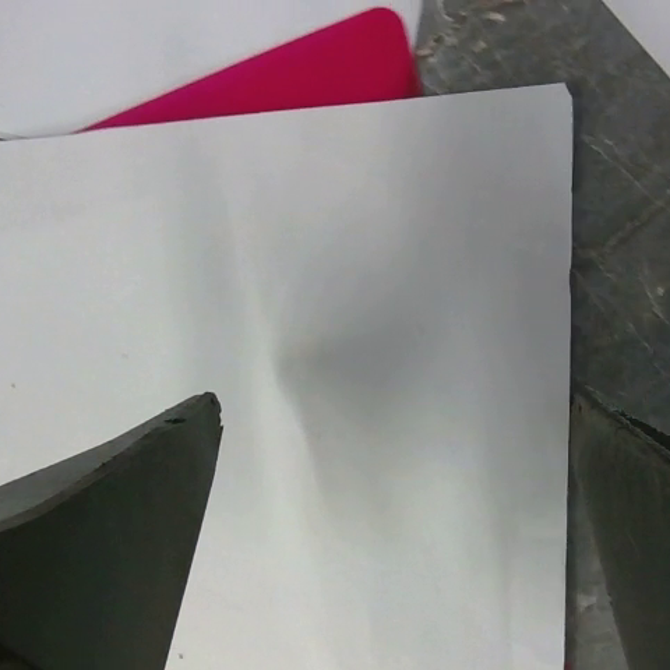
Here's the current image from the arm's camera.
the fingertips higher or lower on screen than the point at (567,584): higher
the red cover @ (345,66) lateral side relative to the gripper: left
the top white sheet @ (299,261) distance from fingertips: 5.0 cm
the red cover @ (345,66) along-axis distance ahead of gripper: 7.2 cm
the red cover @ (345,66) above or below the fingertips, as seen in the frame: above
